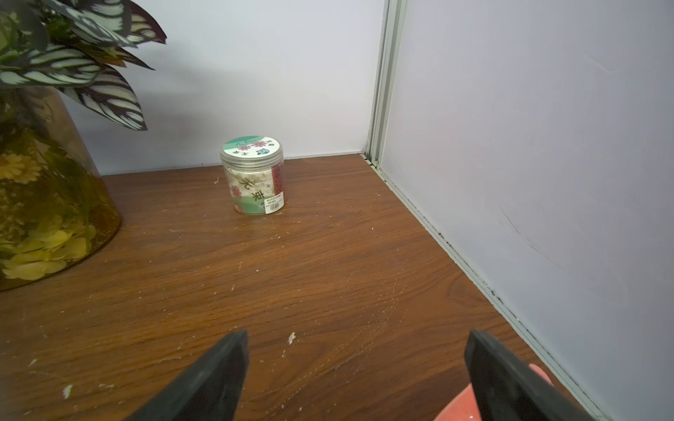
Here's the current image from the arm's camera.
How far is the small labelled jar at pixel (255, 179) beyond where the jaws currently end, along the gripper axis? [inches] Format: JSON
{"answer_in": 10.0}

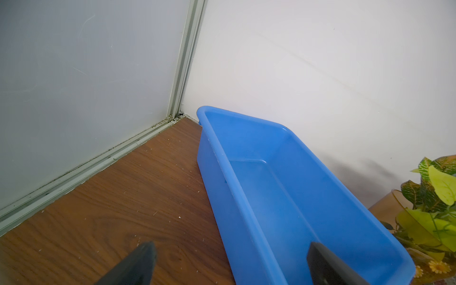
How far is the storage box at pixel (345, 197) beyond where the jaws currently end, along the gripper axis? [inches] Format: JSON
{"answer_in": 8.2}

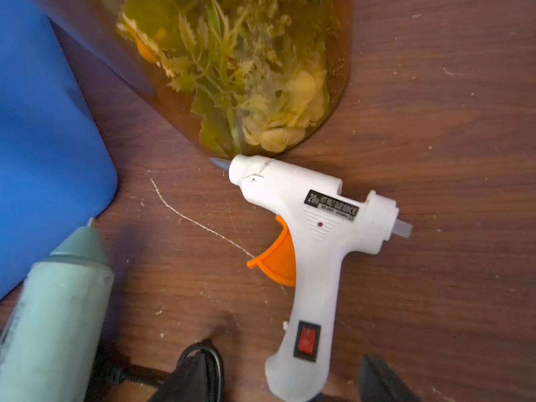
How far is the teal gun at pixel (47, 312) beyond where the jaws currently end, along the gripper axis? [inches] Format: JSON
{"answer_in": 1.7}

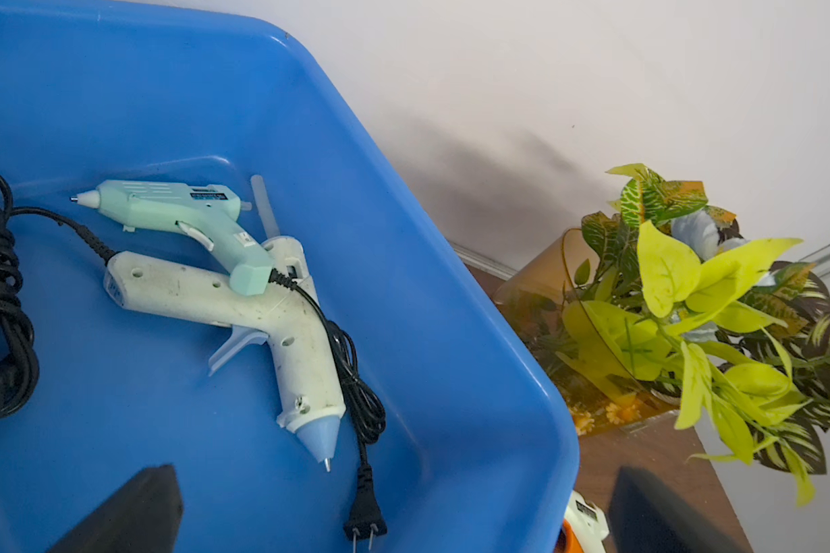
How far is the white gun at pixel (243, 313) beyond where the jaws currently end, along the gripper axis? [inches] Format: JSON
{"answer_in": 7.6}

